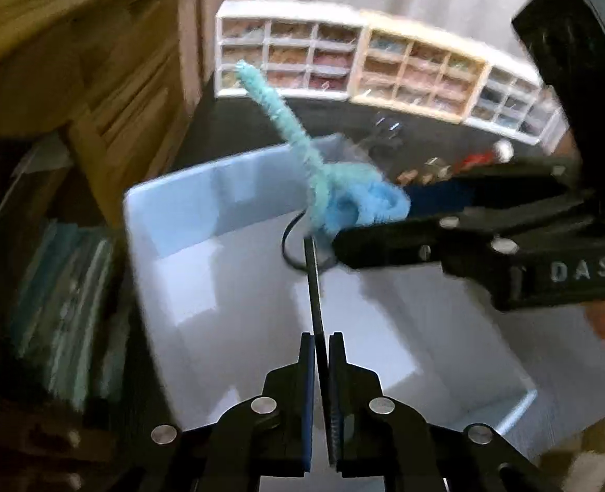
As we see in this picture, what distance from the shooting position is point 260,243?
24.2 cm

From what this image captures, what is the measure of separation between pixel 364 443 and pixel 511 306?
53 mm

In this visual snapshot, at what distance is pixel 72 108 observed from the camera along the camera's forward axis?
0.826 ft

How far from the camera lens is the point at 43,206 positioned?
26.5 cm

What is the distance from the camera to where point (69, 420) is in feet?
0.82

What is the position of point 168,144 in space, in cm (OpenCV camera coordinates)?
(-26.5, -20.2, 57.4)

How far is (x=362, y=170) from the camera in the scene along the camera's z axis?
0.13 m

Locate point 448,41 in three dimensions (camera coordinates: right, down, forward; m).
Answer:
(0.197, -0.287, 0.345)

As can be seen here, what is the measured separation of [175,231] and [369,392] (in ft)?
0.58

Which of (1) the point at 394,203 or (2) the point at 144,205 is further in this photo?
(2) the point at 144,205

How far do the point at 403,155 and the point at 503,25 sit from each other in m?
0.83

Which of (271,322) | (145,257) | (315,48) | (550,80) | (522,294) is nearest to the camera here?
(522,294)

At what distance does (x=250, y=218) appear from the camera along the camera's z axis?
0.24 meters

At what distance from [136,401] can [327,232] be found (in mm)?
158

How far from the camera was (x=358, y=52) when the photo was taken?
35.0 centimetres

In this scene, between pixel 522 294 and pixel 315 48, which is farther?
pixel 315 48

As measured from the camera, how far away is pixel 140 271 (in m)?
0.15
